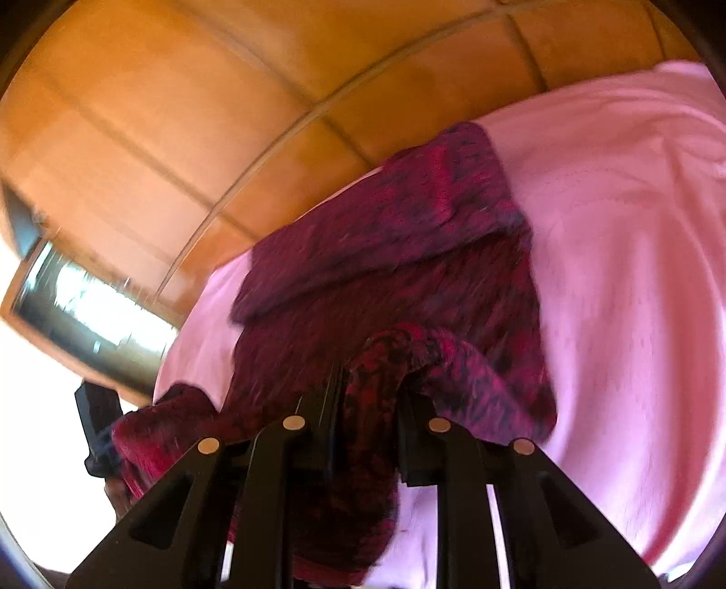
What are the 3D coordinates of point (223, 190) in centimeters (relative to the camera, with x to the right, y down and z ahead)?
(-32.1, -26.8, 55.1)

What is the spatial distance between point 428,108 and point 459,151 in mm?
271

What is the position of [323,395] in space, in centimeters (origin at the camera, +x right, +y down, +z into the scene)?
(-1.3, 3.1, 9.4)

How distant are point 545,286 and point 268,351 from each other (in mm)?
282

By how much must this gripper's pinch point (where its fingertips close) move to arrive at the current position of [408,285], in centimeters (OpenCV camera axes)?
(3.5, -5.3, 8.2)

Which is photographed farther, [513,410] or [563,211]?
[563,211]

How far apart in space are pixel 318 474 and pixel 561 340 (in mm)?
143

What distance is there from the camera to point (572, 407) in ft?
0.355

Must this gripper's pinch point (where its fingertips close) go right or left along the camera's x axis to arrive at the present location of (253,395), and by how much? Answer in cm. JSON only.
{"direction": "left", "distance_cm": 12.6}

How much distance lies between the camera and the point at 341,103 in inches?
15.22

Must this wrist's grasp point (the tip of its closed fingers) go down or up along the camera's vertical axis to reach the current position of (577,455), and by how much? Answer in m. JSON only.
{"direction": "down", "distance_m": 0.040}

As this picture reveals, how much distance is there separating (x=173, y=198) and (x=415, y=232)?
0.646 metres

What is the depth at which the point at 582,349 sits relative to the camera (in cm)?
11.7

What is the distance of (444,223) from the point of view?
0.195 meters

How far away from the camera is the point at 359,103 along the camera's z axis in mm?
387

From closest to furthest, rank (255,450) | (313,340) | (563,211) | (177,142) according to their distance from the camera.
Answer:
(255,450)
(563,211)
(313,340)
(177,142)

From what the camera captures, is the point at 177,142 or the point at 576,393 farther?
the point at 177,142

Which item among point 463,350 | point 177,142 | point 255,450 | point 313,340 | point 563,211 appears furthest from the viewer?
point 177,142

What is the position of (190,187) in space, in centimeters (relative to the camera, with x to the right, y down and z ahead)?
(-40.3, -28.1, 52.3)

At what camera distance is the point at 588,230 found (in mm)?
138

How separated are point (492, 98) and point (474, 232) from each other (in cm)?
37.2

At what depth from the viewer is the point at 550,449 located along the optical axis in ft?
0.344

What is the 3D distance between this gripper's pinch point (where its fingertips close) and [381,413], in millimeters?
42

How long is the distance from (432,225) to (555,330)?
11.6 cm

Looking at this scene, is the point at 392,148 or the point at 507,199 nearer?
the point at 507,199

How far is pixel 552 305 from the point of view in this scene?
5.51 inches

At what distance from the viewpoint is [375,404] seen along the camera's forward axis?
0.088 meters
